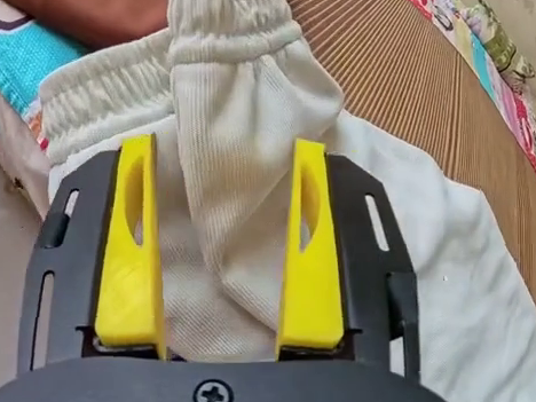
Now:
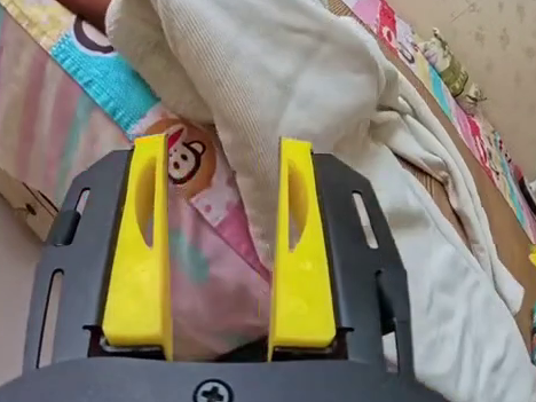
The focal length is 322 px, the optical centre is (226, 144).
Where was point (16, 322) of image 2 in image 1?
[13, 293]
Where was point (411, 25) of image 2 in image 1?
out of view
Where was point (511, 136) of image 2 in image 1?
out of view
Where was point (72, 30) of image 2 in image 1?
out of view
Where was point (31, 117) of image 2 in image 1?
out of view
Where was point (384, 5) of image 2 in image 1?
out of view
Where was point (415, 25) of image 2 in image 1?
out of view
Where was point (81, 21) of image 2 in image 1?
out of view
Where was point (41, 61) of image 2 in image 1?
out of view
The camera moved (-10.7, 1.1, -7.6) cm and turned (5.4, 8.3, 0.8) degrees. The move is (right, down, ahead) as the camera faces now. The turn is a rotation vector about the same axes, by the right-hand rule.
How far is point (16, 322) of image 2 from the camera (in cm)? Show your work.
Same point in image 1: (13, 293)
Lens distortion: too large to triangulate
Estimated depth ≈ 59.9 cm
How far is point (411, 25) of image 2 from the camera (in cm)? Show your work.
Same point in image 1: out of view, so can't triangulate
Estimated depth ≈ 143.9 cm
